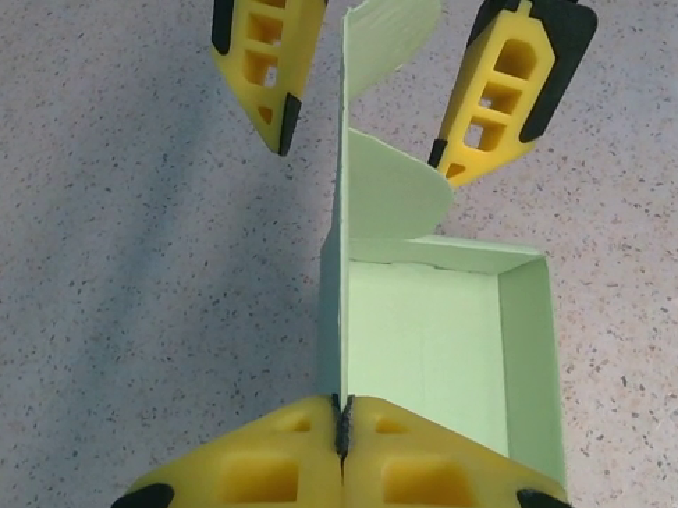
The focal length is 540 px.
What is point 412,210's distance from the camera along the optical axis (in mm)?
198

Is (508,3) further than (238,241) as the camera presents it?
No

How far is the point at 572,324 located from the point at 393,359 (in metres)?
0.117

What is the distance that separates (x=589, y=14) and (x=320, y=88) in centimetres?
27.2

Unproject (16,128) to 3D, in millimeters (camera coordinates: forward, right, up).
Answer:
(423, -257, 100)

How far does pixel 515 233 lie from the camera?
0.336 metres

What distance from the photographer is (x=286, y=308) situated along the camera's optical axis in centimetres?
34.1

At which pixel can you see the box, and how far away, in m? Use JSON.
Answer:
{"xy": [435, 343], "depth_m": 0.274}

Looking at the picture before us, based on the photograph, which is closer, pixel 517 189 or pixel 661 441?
pixel 661 441

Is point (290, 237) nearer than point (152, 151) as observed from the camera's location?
Yes

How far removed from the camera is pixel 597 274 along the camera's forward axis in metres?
0.320

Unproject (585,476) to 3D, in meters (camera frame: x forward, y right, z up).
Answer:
(0.286, 0.129, -0.116)

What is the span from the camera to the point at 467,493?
0.221 ft

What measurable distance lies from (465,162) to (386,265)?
0.386ft

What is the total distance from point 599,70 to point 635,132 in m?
0.053

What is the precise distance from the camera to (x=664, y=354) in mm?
300

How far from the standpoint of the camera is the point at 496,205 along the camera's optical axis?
34.4cm

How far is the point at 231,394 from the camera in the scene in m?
0.328
